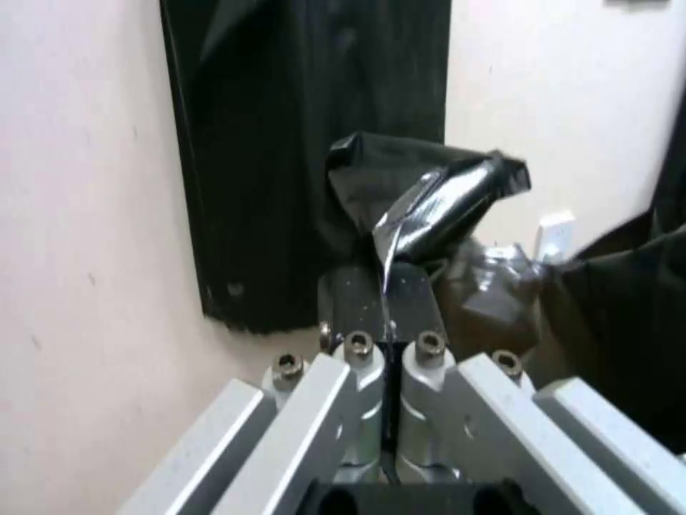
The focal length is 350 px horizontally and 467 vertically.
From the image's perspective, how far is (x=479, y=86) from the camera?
1.534ft

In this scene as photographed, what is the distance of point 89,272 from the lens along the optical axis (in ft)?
1.191

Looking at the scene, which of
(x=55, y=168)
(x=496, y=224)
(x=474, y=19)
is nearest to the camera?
(x=55, y=168)

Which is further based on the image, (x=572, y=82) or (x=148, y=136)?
(x=572, y=82)

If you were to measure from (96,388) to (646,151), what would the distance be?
3.140ft

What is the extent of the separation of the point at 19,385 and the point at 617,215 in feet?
3.217

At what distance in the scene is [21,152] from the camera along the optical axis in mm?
307

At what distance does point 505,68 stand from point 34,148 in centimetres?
54.2

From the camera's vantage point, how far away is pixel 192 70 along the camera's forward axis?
310mm

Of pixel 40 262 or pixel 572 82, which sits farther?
pixel 572 82

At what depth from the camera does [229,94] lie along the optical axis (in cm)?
31.8

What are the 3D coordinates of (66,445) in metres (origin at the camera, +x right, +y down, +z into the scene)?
(-0.337, 0.169, 0.420)

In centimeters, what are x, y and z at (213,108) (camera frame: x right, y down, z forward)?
(-11.9, -10.6, 32.1)

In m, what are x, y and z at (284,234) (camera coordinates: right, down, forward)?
(-0.063, -0.021, 0.379)

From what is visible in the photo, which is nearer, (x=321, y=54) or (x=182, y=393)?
(x=321, y=54)

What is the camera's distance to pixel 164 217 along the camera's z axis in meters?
0.373

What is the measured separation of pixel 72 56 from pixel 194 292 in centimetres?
20.8

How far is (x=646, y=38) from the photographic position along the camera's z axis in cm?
56.3

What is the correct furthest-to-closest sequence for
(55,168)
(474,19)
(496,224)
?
1. (496,224)
2. (474,19)
3. (55,168)

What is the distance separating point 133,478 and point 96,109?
36.9 cm

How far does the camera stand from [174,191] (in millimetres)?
368

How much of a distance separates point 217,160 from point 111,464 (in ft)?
1.145

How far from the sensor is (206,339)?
17.53 inches
